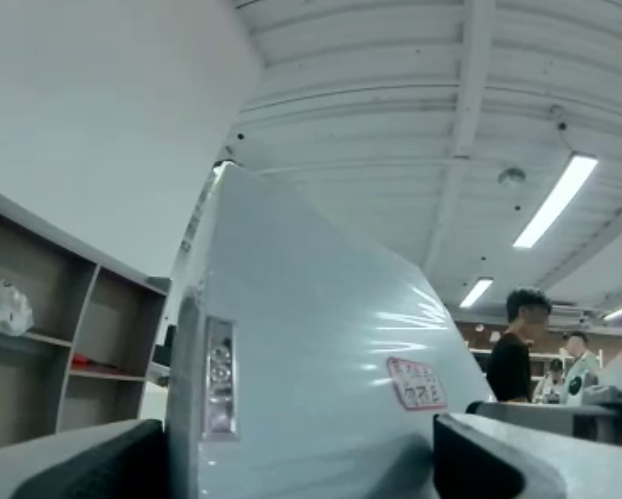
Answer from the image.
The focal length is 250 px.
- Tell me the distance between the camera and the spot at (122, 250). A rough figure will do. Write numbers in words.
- Seventy-three centimetres.
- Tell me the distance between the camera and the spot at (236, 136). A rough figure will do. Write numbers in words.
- Two hundred twenty-three centimetres.
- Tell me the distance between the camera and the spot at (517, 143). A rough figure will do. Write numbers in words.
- One hundred sixty-five centimetres.
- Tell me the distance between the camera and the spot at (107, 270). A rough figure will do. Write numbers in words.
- Fifty-nine centimetres.
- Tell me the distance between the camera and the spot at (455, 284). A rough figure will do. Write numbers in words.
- Four hundred seventeen centimetres.
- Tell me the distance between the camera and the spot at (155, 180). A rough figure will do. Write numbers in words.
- Eighty-six centimetres.
